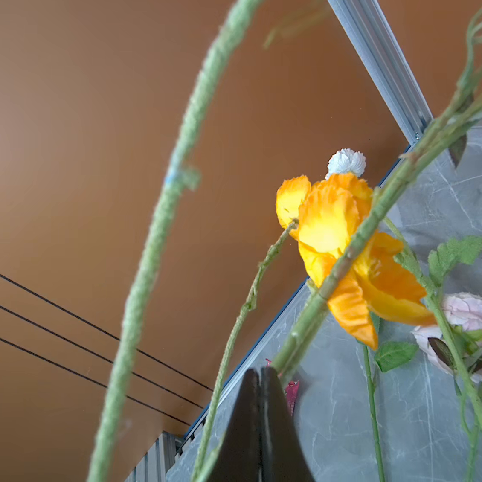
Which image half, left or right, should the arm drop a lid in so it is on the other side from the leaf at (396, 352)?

Left

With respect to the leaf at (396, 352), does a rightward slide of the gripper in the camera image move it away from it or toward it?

Toward it

